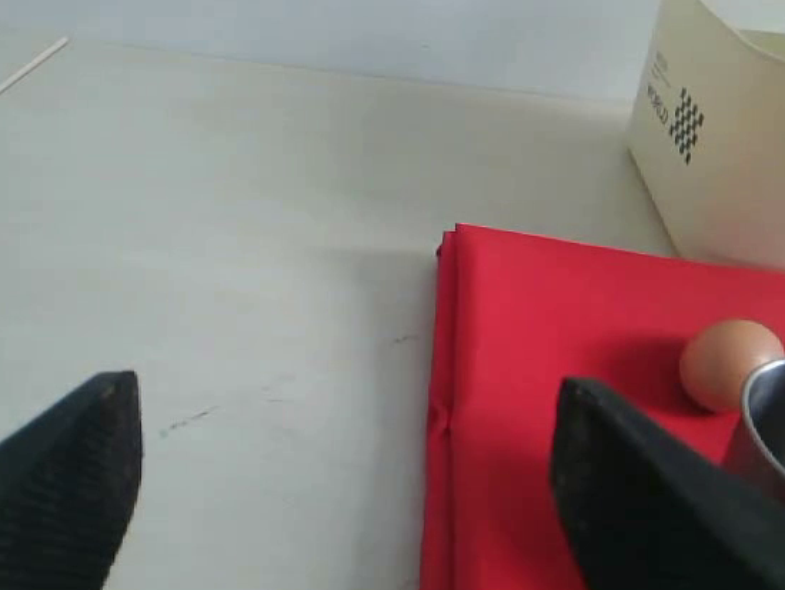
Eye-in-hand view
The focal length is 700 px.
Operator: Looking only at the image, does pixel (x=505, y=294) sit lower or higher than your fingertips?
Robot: Higher
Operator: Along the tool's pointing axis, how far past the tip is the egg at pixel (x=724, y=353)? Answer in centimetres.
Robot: 18.0 cm
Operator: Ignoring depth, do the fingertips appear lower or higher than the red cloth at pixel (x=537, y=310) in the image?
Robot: Lower
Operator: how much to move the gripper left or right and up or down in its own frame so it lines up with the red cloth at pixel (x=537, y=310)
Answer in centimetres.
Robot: Right: 9.6 cm, down: 9.1 cm
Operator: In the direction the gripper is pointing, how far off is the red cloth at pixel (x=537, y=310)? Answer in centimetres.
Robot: 22.6 cm
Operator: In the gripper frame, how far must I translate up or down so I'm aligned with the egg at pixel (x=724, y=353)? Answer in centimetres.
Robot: Down: 8.9 cm
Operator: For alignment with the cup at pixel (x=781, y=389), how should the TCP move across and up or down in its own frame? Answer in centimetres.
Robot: Right: 15.5 cm, down: 6.9 cm
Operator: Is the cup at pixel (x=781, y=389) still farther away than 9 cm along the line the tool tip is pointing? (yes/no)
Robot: Yes
